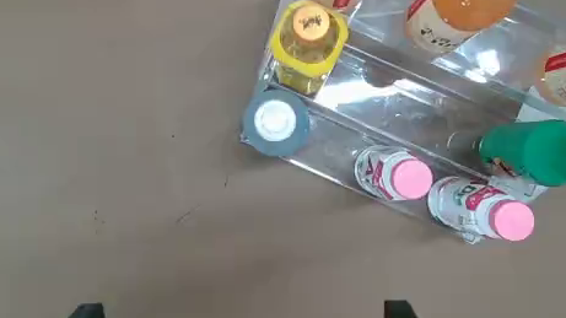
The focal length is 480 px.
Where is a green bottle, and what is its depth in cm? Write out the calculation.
Location: (548, 151)
Edges: (562, 120), (562, 183)
Size in the image = 183 − 120 = 63 px
Physical size ≈ 5.8 cm
Distance from the camera = focal length × physical size ÷ size in the image = 480 × 5.8 ÷ 63 = 44.2 cm
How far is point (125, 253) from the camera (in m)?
0.68
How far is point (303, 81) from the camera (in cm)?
49.5
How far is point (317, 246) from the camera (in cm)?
67.2
